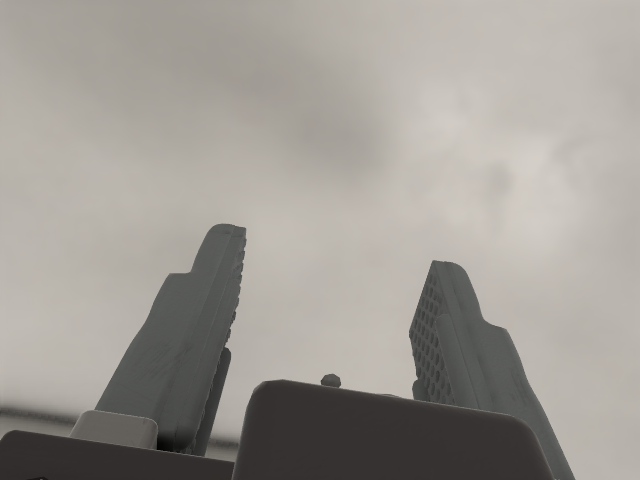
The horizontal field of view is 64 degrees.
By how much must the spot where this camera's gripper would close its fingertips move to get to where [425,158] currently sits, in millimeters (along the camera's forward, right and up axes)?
(49, 39, 46)

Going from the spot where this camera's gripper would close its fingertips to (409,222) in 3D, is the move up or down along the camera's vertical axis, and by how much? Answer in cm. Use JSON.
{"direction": "up", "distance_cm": 2.0}

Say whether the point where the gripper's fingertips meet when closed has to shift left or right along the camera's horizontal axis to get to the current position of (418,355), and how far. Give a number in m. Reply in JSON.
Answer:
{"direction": "right", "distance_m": 0.025}

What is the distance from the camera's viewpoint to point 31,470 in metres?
0.064

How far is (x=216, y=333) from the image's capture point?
108 millimetres

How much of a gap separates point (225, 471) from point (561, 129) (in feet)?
0.604

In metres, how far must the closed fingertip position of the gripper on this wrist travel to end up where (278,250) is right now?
0.076

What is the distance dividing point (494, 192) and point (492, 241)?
2.3 cm

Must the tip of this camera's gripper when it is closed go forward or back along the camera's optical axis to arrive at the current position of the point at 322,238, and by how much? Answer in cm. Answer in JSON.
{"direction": "forward", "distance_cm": 6.8}

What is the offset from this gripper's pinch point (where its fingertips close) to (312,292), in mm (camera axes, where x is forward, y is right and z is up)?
(82, -7, -12)

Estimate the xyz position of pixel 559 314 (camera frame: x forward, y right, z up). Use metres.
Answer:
(0.241, 0.112, -0.035)

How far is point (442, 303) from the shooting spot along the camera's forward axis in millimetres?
136

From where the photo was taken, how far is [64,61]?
194 millimetres

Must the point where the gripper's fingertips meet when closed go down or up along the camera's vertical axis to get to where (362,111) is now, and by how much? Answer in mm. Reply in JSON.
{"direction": "up", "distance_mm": 62}

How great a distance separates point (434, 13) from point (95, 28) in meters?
0.123

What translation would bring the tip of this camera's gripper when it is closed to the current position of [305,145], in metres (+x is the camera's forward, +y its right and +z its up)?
(0.048, -0.009, 0.051)

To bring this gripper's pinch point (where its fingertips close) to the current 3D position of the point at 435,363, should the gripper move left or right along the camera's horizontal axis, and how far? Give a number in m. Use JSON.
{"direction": "right", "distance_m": 0.026}

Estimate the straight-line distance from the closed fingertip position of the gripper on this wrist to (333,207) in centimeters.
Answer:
6.7

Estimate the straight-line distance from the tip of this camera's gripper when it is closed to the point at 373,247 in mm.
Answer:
73

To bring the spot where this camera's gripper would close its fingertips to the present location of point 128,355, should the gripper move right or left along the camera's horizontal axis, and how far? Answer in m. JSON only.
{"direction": "left", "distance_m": 0.040}
